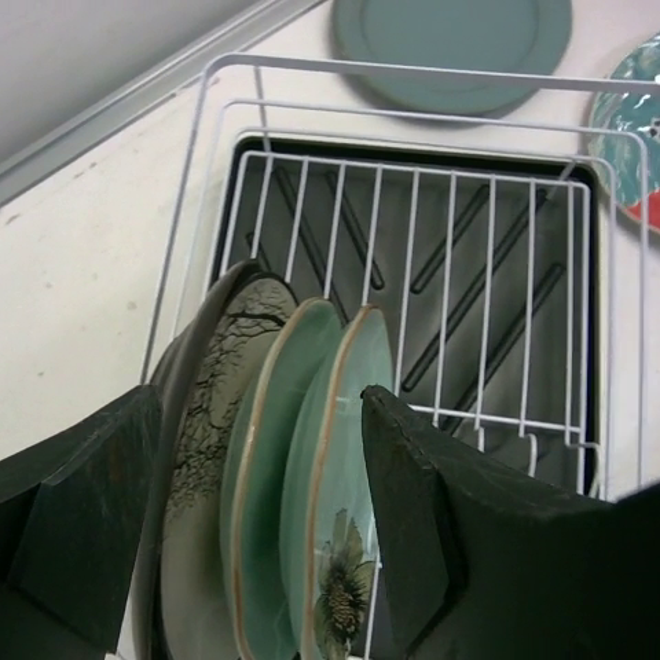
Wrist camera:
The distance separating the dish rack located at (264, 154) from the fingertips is 34 cm.
